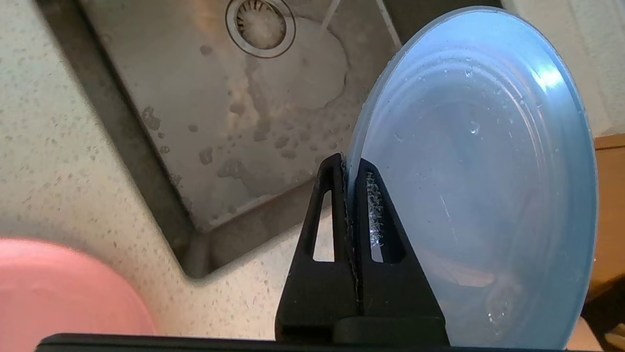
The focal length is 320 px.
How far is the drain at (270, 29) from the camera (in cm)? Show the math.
True size ~ 11.3 cm
Edges: (227, 29), (294, 29)
Size in the image = 294 - 227 = 67 px
Depth = focal length * true size / size in the image = 320 * 11.3 / 67 = 54.0 cm
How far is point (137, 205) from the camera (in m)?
0.259
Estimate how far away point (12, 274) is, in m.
0.220
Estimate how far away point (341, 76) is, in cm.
56.4
